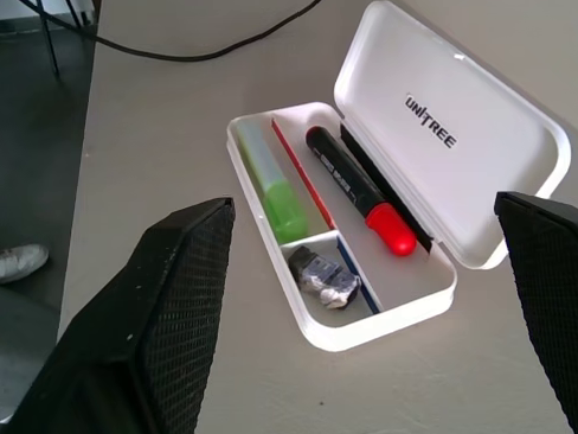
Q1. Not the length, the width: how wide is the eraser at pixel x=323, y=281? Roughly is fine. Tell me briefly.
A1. 1 in wide.

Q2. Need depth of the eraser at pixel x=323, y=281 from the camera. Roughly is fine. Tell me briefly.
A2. Close to 10 in.

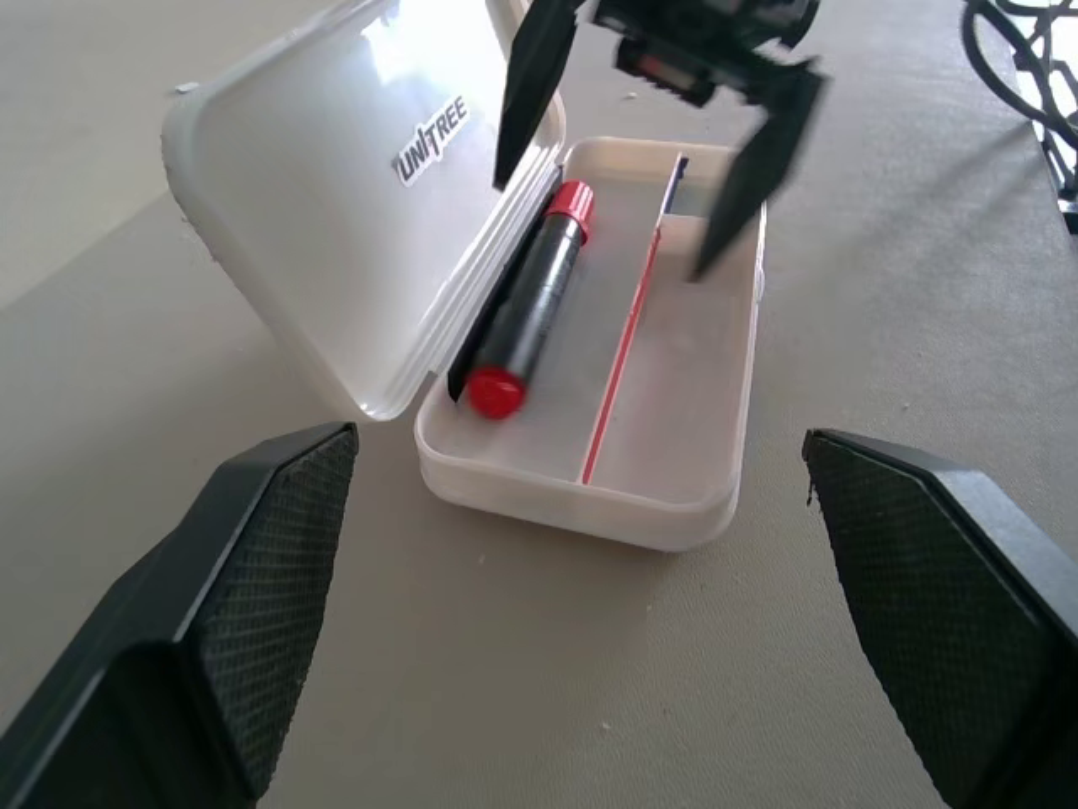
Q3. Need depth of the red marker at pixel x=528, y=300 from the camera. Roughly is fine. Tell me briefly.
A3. Close to 9 in.

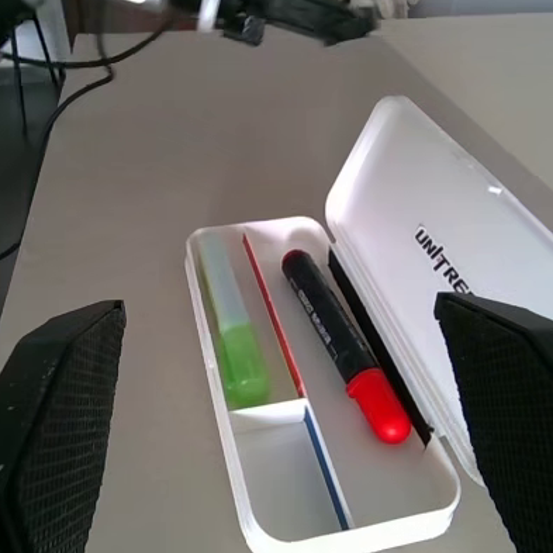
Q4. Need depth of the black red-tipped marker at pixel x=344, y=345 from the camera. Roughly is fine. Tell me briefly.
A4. Close to 11 in.

